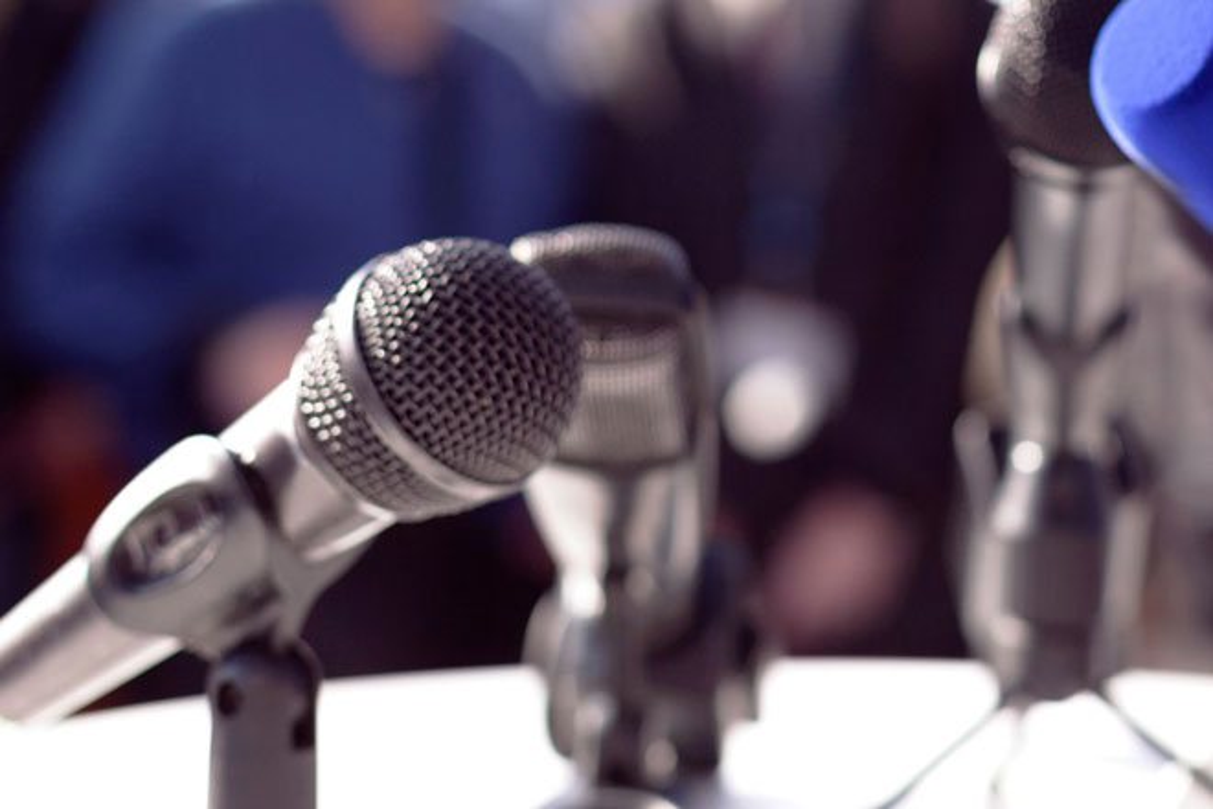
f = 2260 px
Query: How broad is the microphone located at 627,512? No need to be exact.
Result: 5 centimeters
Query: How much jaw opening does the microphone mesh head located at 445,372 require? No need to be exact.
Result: 6 centimeters
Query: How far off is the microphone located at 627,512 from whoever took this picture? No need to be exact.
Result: 57 centimeters
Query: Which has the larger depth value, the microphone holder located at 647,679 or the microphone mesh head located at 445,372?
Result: the microphone holder
